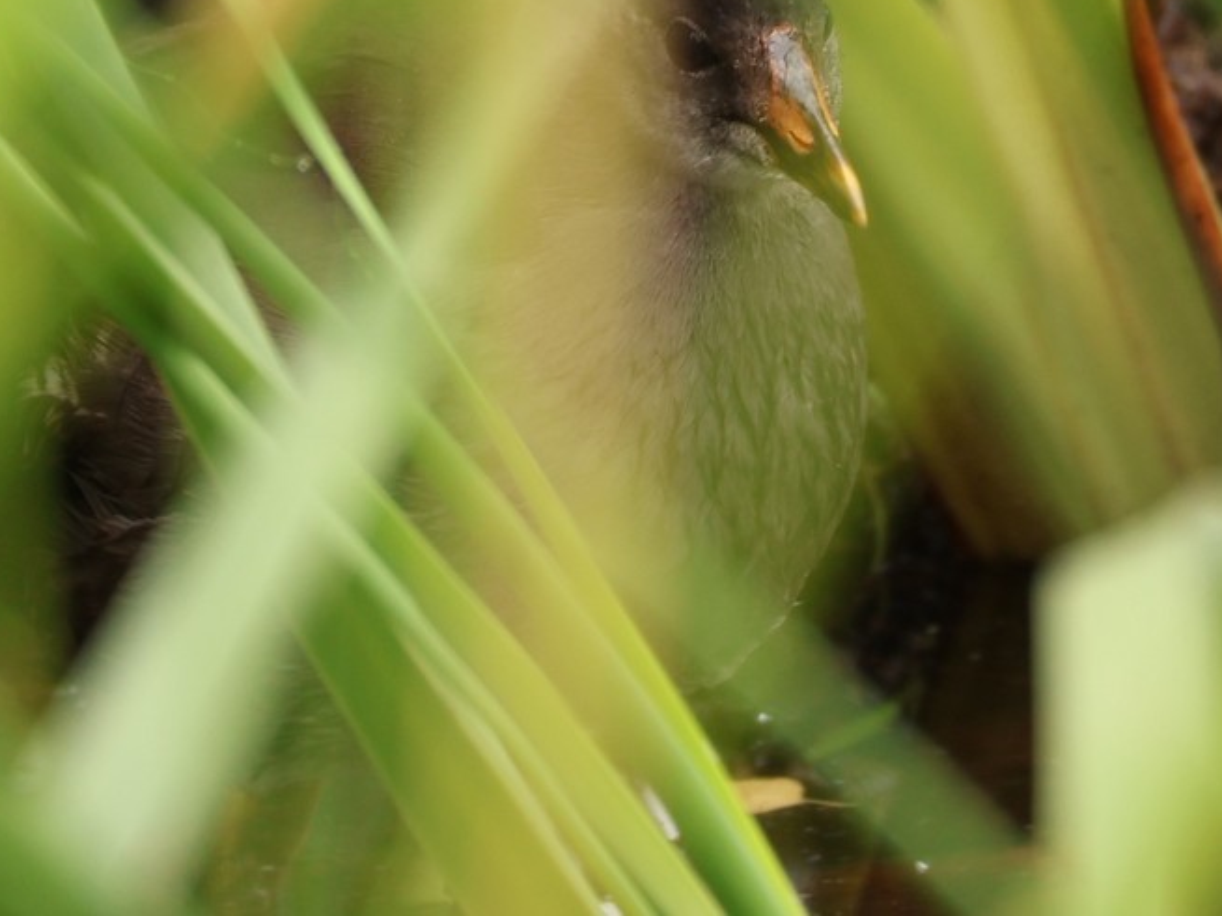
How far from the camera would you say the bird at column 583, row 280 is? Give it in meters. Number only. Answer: 0.509
